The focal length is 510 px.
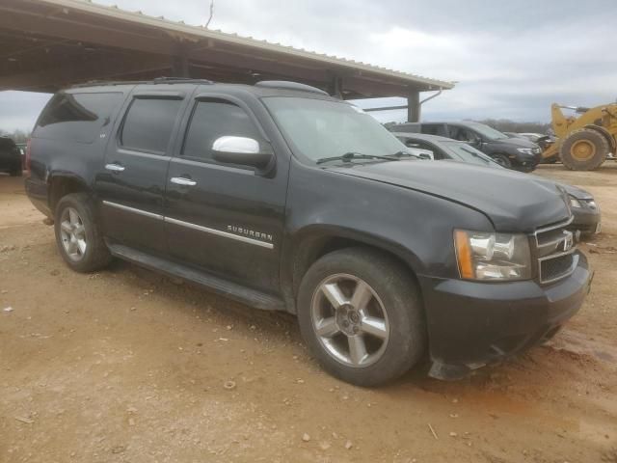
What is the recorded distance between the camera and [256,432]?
252cm

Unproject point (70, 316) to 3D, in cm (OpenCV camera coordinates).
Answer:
(-187, 67, 397)

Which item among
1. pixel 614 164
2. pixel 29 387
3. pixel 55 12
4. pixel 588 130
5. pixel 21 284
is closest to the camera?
pixel 29 387

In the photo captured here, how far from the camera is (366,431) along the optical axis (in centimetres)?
254

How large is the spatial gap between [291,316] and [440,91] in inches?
650

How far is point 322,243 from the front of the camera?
306 cm

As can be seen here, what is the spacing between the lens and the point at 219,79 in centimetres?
1836

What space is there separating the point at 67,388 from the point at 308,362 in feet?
4.69

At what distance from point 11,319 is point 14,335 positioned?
1.11 feet

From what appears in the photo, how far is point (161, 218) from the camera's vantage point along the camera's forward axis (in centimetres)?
389

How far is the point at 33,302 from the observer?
4.27 metres

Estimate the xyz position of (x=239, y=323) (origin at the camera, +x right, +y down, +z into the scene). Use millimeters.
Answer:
(-530, 708, 3885)

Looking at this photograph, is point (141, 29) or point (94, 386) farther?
point (141, 29)

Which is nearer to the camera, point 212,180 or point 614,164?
point 212,180

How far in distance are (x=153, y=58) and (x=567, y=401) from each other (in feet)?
43.0

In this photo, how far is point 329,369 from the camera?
3.05m

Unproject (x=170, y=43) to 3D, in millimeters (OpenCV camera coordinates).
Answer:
(-3223, -4368, 11773)

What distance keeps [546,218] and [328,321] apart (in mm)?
1347

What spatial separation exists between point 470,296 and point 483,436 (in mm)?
711

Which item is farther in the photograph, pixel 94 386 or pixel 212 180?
pixel 212 180

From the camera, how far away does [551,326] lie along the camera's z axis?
2.65 meters

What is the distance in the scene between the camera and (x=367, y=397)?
2836 millimetres

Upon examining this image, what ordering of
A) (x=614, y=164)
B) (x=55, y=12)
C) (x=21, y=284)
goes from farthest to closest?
(x=614, y=164) > (x=55, y=12) > (x=21, y=284)
